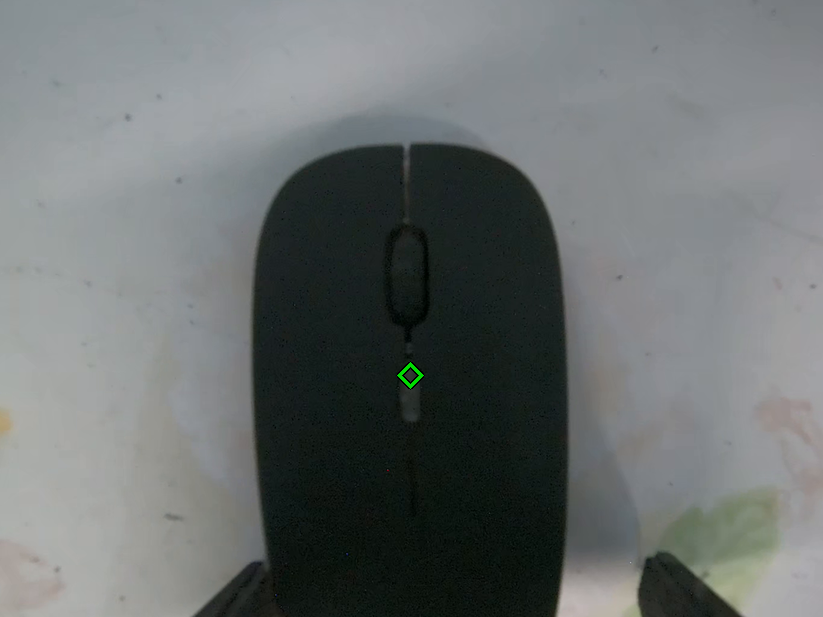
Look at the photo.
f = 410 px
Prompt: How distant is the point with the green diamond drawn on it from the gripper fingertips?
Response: About 0.052 meters

